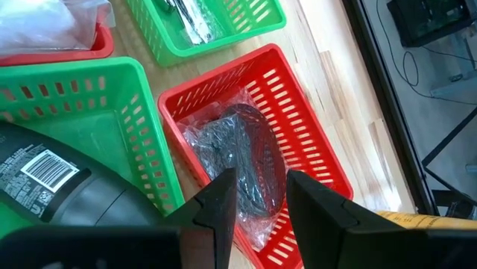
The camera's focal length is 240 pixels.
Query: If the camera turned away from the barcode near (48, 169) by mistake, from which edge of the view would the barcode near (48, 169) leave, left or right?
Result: Left.
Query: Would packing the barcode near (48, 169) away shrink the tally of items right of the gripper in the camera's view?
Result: No.
